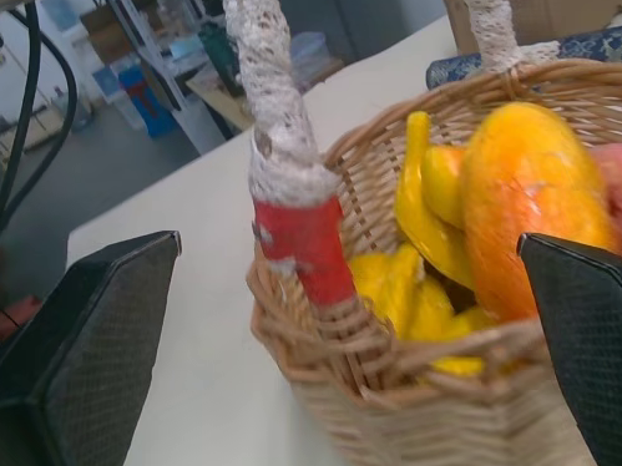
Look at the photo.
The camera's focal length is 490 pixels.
Depth check: which is nearer the camera, the spot at pixel [145, 343] or the spot at pixel [319, 323]? Answer: The spot at pixel [145, 343].
Depth ordering question: the spot at pixel [460, 313] in front of the orange mango near [527, 204] relative to the camera? Answer: Nope.
Does the gap between the lens and the spot at pixel [449, 246] exceed 310 mm? Answer: Nope.
What's the depth of the spot at pixel [424, 121] in this frame? Answer: 251 mm.
what is distance of the spot at pixel [546, 171] to the camera Answer: 176 mm.
What's the distance from my viewpoint to the spot at pixel [486, 277]? Answer: 187 mm.
How far are the orange mango near [527, 204] and the spot at pixel [460, 313] from each other? Answer: 81 mm.
